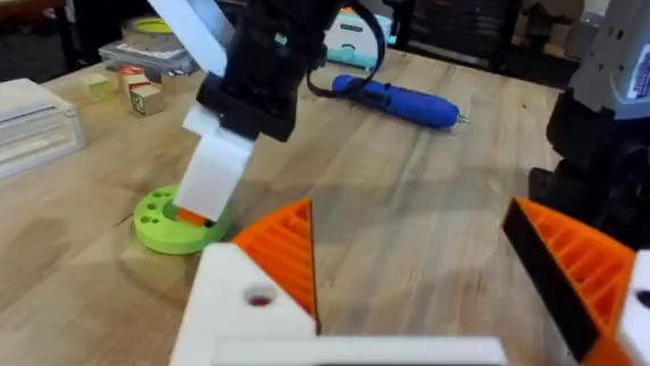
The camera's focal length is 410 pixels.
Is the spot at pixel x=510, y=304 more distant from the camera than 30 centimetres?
Yep.
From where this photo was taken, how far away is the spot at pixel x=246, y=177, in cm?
Around 48.2 centimetres.
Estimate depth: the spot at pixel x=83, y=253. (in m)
Around 0.357 metres.
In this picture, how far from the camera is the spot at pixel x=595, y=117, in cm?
Around 39.4 centimetres.
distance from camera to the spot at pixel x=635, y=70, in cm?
Around 35.9 centimetres.
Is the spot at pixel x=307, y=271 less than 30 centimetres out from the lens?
Yep.
